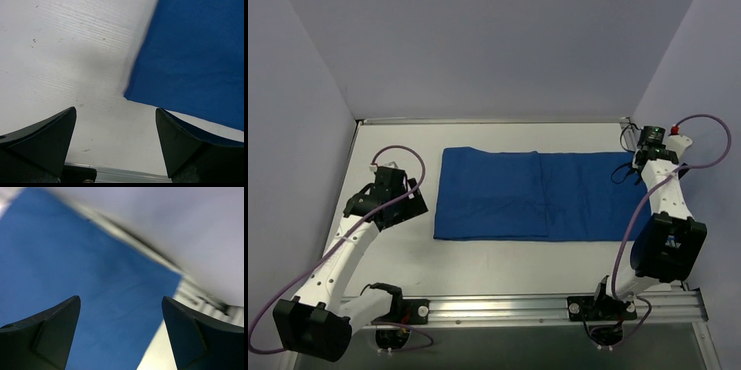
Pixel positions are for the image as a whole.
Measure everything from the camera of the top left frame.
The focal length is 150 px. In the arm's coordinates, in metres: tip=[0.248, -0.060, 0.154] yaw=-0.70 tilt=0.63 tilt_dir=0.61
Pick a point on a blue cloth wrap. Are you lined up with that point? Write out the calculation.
Blue cloth wrap: pixel (190, 57)
Spot straight below the gripper: (105, 81)
Gap right in the image ≈ 0.156 m
Gap up in the image ≈ 0.046 m
Image right, in the arm's axes = (cos(yaw), sin(yaw)) = (cos(-0.70), sin(-0.70)) = (0.765, -0.644)
Image up, in the arm's axes = (-sin(yaw), cos(yaw)) = (0.644, 0.765)
Move = gap right * image right + gap up * image up = 0.156 * (0.765, -0.644) + 0.046 * (0.644, 0.765) = (0.149, -0.065) m
New position = tip + move = (0.248, -0.060) + (0.149, -0.065) = (0.397, -0.125) m
Length of the move = sqrt(0.149^2 + (-0.065)^2) = 0.163 m
Lined up (within 0.02 m)? 0.163 >= 0.02, so no
